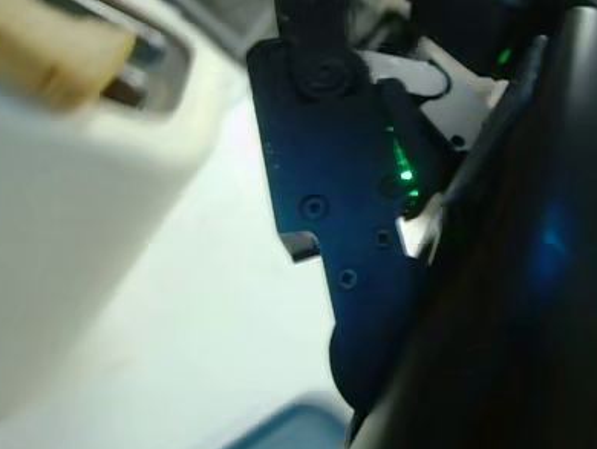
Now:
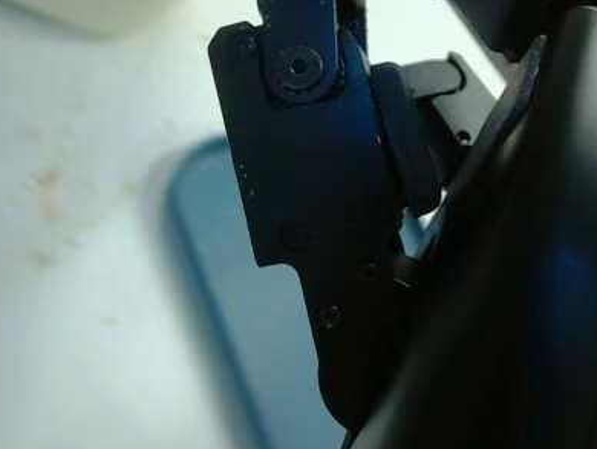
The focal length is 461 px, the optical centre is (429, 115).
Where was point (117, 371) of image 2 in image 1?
out of view
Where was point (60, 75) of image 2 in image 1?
out of view
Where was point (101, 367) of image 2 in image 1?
out of view
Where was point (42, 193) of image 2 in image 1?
out of view
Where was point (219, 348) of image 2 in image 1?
out of view
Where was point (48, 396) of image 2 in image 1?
out of view
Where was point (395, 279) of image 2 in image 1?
on the gripper
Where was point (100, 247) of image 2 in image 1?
out of view
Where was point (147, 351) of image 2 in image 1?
out of view
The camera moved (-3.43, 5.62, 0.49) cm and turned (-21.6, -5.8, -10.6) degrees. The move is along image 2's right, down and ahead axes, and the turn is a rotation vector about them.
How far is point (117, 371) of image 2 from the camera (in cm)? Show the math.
Same point in image 1: out of view, so can't triangulate
Depth: about 16.9 cm
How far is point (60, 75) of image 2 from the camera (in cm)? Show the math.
Same point in image 1: out of view, so can't triangulate
Depth: about 20.0 cm
